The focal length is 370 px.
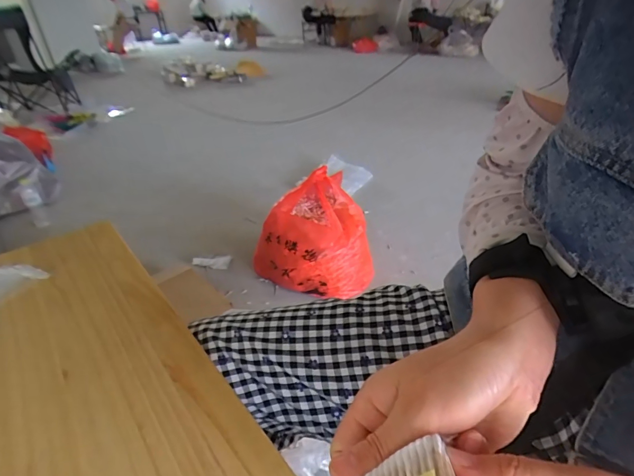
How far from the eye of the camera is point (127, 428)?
0.331 meters

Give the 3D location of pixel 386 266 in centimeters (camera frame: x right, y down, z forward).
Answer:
(25.0, 10.5, 133.3)

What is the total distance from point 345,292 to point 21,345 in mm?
888

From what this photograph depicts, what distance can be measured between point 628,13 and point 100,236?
672mm

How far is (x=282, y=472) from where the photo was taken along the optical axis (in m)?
0.295

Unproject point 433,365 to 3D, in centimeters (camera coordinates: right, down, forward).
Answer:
(6.5, 7.1, 20.6)

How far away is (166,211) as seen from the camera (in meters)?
1.820

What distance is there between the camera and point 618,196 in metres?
0.192

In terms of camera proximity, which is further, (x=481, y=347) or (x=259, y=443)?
(x=259, y=443)

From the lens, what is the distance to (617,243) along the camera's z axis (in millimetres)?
196

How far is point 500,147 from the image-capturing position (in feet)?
1.022

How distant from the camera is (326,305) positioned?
17.08 inches

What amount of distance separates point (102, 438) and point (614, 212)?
0.415m

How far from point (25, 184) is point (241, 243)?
105.5 cm

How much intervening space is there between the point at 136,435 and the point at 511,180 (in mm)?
393

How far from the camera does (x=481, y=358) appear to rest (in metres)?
0.193

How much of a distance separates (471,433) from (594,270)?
11.7 cm

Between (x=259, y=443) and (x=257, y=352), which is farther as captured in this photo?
(x=257, y=352)

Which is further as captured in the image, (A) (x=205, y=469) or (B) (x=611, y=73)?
(A) (x=205, y=469)

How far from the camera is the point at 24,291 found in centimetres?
49.5

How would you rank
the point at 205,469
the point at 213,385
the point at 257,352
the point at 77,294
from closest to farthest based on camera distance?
the point at 205,469, the point at 213,385, the point at 257,352, the point at 77,294

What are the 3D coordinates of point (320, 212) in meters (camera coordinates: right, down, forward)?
(0.014, -0.088, 1.265)

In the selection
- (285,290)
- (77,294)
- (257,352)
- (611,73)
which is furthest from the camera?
(285,290)
